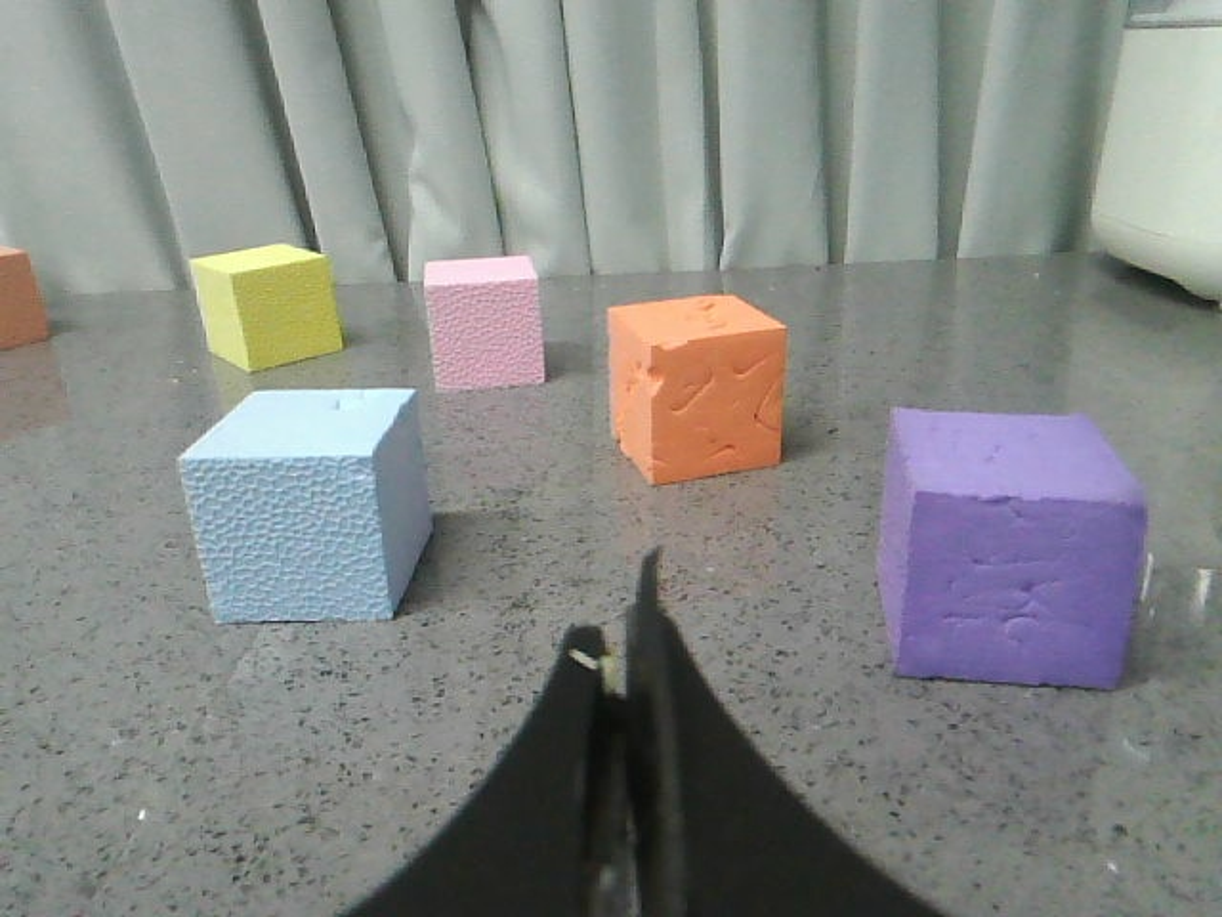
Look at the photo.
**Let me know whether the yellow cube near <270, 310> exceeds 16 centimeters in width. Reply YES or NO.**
NO

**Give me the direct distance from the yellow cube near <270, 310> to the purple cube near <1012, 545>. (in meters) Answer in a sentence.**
From the yellow cube near <270, 310> to the purple cube near <1012, 545> it is 0.443 meters.

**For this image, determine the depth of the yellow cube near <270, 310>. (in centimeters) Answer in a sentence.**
The yellow cube near <270, 310> sits 55.4 centimeters from the camera.

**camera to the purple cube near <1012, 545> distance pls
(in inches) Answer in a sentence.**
In camera coordinates, the purple cube near <1012, 545> has a depth of 9.7 inches.

